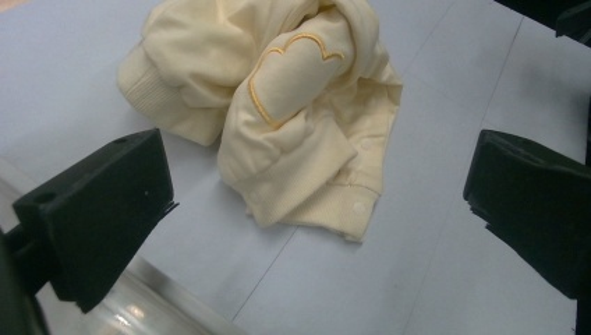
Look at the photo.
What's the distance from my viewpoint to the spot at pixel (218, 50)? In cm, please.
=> around 18.2 cm
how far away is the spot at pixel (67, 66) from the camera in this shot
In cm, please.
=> around 23.8 cm
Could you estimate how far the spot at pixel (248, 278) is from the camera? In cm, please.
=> around 18.6 cm
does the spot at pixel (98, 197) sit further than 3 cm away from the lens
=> yes
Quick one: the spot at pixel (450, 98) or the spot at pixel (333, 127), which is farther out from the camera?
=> the spot at pixel (450, 98)
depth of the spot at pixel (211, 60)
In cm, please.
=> around 17.9 cm
